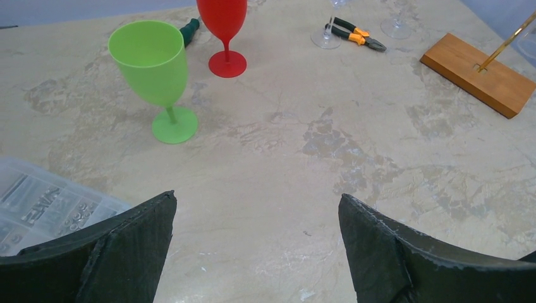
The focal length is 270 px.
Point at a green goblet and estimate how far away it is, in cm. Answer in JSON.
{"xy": [146, 42], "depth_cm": 34.8}
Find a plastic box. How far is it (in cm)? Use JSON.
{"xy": [50, 206], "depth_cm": 32.9}
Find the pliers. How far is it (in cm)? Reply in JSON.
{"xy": [358, 36], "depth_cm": 59.5}
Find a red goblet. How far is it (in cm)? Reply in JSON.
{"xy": [222, 12], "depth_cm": 40.3}
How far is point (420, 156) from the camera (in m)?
0.471
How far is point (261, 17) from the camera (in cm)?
62.1
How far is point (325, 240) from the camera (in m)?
0.384
